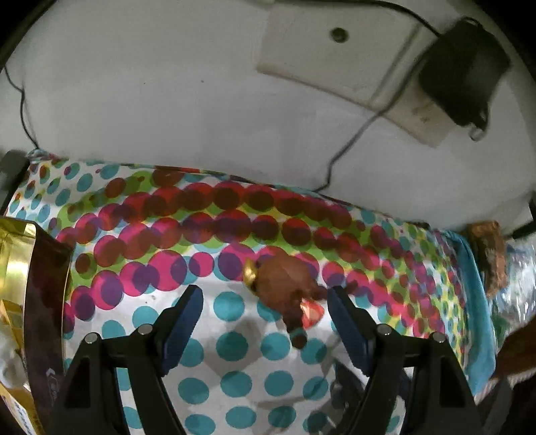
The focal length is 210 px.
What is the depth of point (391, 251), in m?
0.213
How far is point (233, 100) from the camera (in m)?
0.128
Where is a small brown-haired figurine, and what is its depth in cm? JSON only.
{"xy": [281, 281], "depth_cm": 13.3}
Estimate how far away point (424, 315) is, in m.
0.187
